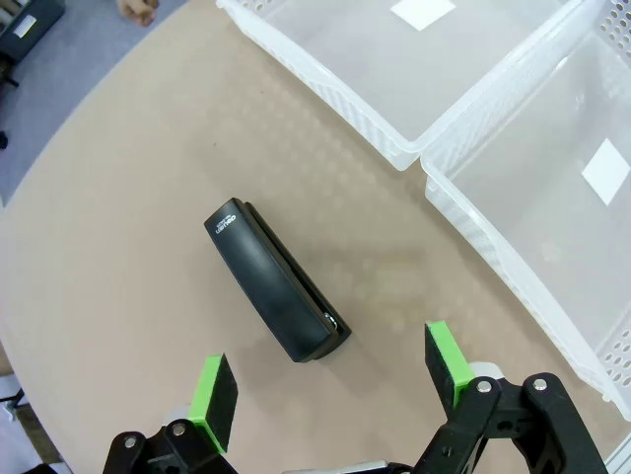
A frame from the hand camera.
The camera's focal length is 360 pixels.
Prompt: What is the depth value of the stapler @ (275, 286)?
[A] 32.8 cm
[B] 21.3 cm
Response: [B] 21.3 cm

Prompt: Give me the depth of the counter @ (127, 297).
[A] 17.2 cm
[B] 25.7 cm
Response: [B] 25.7 cm

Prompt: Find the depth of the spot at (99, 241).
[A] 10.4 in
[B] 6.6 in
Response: [A] 10.4 in

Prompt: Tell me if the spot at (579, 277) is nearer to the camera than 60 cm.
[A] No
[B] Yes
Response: [B] Yes

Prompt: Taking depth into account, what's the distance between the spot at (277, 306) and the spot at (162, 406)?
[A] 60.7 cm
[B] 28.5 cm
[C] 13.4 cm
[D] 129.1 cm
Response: [C] 13.4 cm

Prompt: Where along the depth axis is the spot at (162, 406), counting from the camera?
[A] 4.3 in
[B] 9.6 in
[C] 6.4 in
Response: [B] 9.6 in

